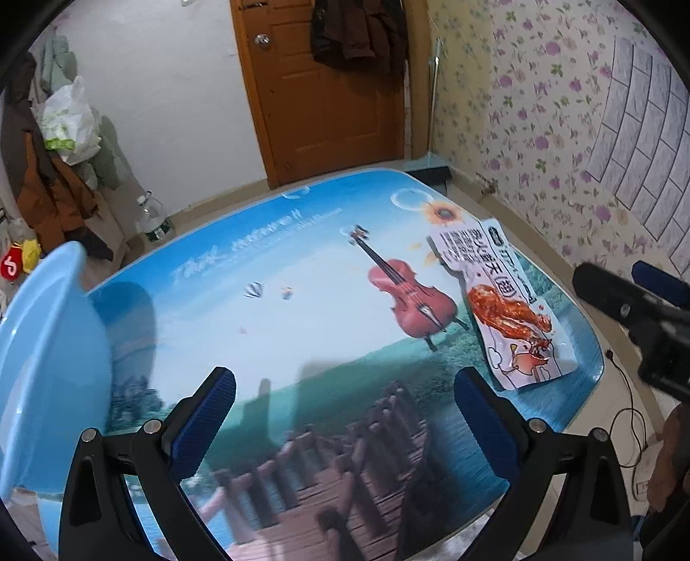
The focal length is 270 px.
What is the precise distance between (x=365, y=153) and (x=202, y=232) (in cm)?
150.8

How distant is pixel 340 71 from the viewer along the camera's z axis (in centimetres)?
106.6

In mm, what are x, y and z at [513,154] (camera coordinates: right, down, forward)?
(757, -615, 889)

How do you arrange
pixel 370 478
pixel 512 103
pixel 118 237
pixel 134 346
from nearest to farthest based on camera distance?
pixel 370 478 → pixel 134 346 → pixel 512 103 → pixel 118 237

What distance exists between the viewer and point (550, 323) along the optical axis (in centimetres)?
14.9

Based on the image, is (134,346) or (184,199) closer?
(134,346)

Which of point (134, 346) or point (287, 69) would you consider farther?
point (287, 69)

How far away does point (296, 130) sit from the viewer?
1.260 m

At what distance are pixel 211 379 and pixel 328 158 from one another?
1604mm

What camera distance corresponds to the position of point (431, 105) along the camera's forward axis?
3.734ft

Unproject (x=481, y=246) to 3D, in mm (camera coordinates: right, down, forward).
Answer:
(120, -40, 208)

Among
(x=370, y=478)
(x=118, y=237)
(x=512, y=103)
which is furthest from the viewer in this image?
(x=118, y=237)

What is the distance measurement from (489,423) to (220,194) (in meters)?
1.636

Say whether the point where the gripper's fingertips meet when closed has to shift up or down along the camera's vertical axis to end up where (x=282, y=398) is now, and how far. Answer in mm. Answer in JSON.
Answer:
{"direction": "down", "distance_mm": 29}

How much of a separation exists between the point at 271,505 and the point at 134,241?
1783mm

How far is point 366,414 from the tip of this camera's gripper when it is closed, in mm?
36

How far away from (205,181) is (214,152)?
187mm

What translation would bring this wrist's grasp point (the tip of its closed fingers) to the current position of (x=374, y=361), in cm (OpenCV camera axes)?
(1.9, 0.8, 2.8)

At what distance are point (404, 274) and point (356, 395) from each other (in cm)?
10.3

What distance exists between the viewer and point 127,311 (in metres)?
0.210

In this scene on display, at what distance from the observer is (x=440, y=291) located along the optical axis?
0.190 meters

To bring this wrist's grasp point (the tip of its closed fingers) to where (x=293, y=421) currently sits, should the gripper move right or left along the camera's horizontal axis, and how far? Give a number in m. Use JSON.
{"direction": "left", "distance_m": 0.029}

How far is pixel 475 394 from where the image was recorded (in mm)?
87

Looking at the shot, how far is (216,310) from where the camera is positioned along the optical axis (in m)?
0.198

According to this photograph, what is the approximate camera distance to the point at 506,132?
0.856 metres

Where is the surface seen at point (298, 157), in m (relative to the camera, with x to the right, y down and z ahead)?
(-0.266, -0.783, 1.388)

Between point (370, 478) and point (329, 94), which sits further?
point (329, 94)
